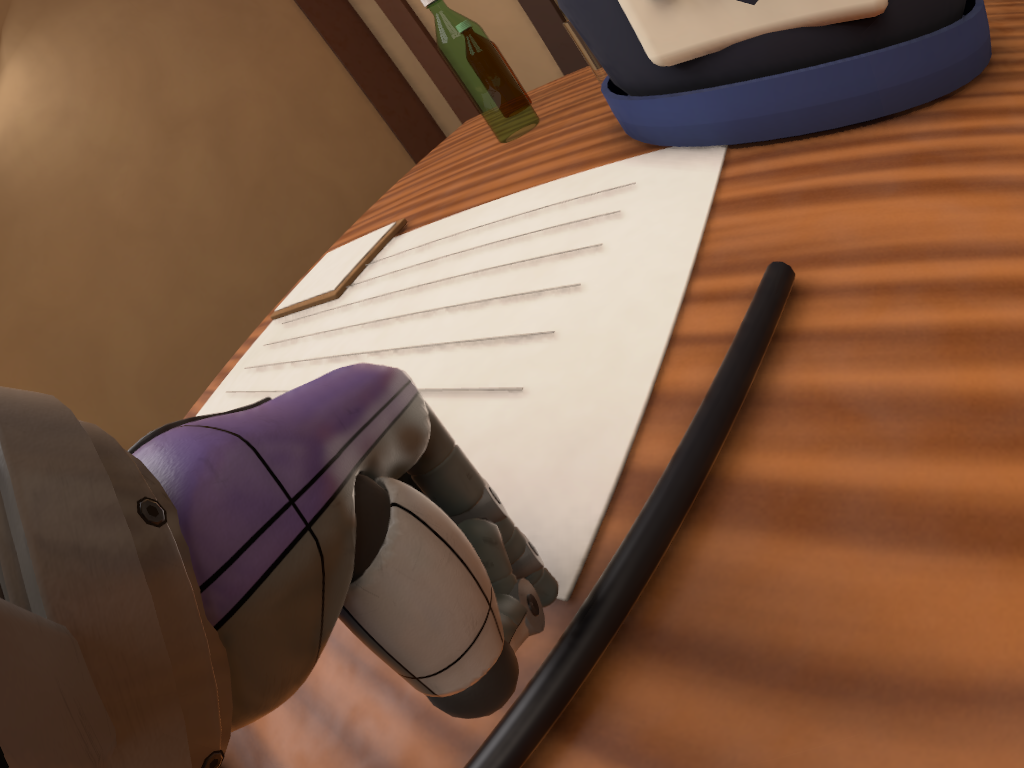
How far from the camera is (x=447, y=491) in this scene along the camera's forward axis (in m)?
0.15

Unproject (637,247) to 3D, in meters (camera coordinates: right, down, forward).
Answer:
(0.084, -0.092, 0.332)

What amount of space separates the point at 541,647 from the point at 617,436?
9.8cm

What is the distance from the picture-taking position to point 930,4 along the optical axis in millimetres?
221

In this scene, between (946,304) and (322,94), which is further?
(322,94)

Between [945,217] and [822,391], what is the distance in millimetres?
141

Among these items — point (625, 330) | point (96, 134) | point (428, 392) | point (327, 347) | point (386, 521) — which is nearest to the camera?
point (386, 521)

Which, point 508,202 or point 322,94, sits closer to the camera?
point 508,202

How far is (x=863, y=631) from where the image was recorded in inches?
4.68

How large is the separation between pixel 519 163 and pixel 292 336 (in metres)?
0.38

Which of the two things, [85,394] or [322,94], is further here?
[322,94]

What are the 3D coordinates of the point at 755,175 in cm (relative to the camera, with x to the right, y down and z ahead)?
(17.5, -15.0, 32.3)

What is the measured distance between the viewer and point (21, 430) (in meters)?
0.03

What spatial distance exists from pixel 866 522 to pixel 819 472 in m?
0.03

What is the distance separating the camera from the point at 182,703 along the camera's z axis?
1.50 inches

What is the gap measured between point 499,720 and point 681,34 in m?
0.43

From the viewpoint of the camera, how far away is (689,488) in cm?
18.0

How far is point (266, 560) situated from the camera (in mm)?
58

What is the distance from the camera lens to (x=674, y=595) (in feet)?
0.54

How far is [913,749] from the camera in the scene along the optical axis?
3.36 inches

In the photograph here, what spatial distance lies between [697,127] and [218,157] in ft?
5.88

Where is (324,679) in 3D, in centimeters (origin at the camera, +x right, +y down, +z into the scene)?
(-9.4, 14.7, 21.7)

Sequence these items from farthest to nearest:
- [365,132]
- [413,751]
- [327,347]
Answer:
[365,132] > [327,347] > [413,751]
